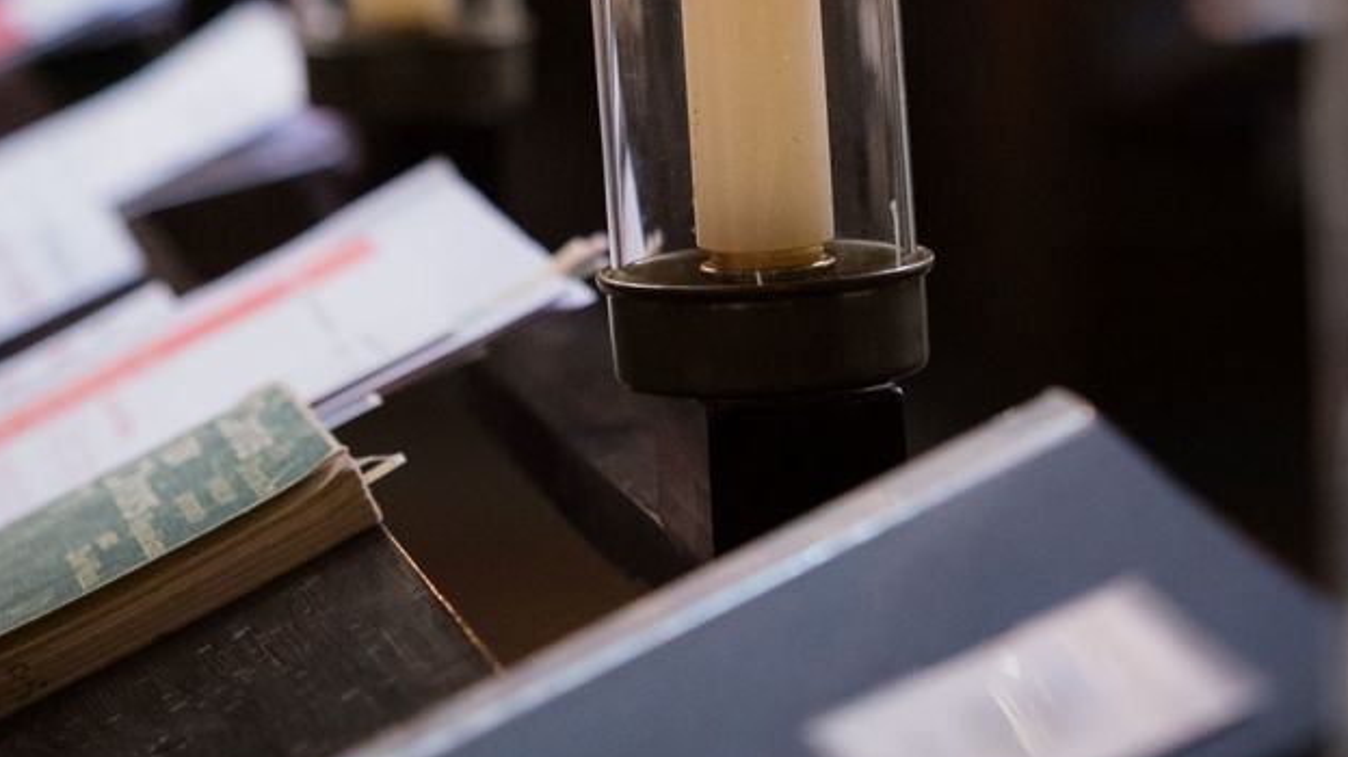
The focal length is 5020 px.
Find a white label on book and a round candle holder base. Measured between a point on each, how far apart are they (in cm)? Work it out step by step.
White label on book: at (1031, 719), depth ≈ 98.2 cm
Round candle holder base: at (769, 325), depth ≈ 120.7 cm
Difference in the image plane ≈ 8.0 cm
Depth difference = 120.7 - 98.2 = 22.5 cm
Straight-line distance = sqrt(difference in the image plane^2 + depth difference^2) = sqrt(8.0^2 + 22.5^2) = 23.9 cm
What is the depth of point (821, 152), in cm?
125.0
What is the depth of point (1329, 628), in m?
0.97
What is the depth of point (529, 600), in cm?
113.8
